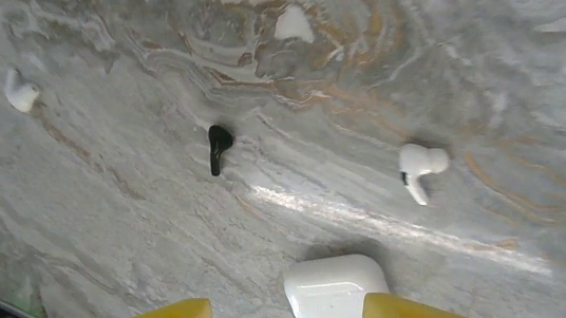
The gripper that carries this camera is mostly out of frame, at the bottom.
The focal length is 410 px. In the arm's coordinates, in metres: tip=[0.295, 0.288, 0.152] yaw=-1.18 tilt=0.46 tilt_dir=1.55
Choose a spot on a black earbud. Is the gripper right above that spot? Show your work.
Black earbud: at (222, 141)
Going straight down, the gripper lands at: (396, 162)
Offset right in the picture ≈ -0.098 m
Offset up in the picture ≈ 0.004 m
Picture right, in the arm's axes = (cos(yaw), sin(yaw)) = (cos(-1.18), sin(-1.18)) = (0.381, -0.925)
Picture up, in the arm's axes = (-sin(yaw), cos(yaw)) = (0.925, 0.381)
Move = offset right × picture right + offset up × picture up = -0.098 × (0.381, -0.925) + 0.004 × (0.925, 0.381) = (-0.034, 0.092) m
Target = tip + move = (0.295, 0.288) + (-0.034, 0.092) = (0.261, 0.380) m
Distance to move = √((-0.034)² + 0.092²) = 0.098 m
Lined up (within 0.02 m)? 0.098 ≥ 0.02, so no
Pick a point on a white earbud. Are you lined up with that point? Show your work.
White earbud: at (22, 93)
Going straight down, the gripper lands at: (396, 162)
Offset right in the picture ≈ -0.262 m
Offset up in the picture ≈ 0.027 m
Picture right, in the arm's axes = (cos(yaw), sin(yaw)) = (cos(-1.18), sin(-1.18)) = (0.381, -0.925)
Picture up, in the arm's axes = (-sin(yaw), cos(yaw)) = (0.925, 0.381)
Move = offset right × picture right + offset up × picture up = -0.262 × (0.381, -0.925) + 0.027 × (0.925, 0.381) = (-0.075, 0.253) m
Target = tip + move = (0.295, 0.288) + (-0.075, 0.253) = (0.220, 0.541) m
Distance to move = √((-0.075)² + 0.253²) = 0.264 m
Lined up (within 0.02 m)? 0.264 ≥ 0.02, so no
